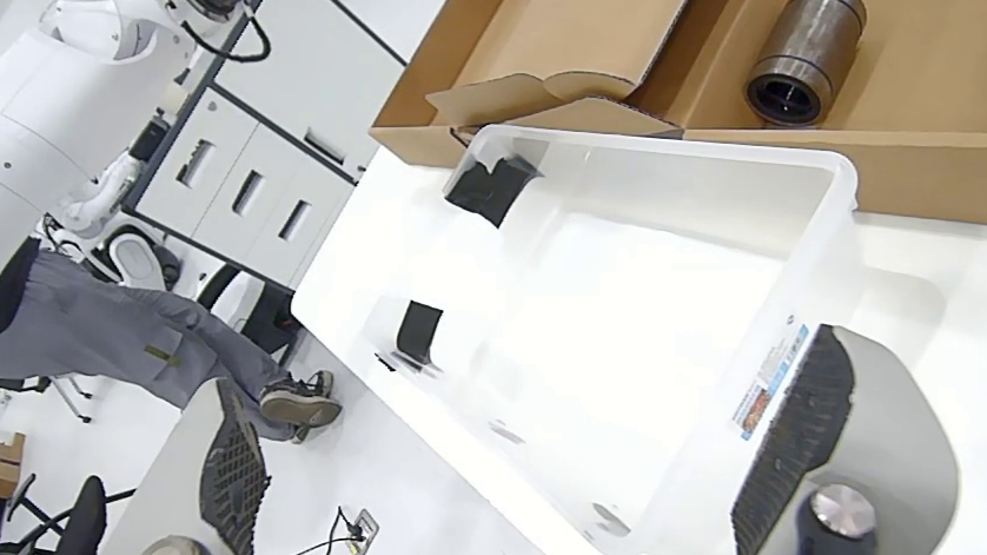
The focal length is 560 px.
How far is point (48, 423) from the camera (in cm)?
466.1
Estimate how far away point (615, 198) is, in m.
0.45
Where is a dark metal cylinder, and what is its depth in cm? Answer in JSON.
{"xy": [805, 61], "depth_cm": 33.6}
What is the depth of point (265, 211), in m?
1.52
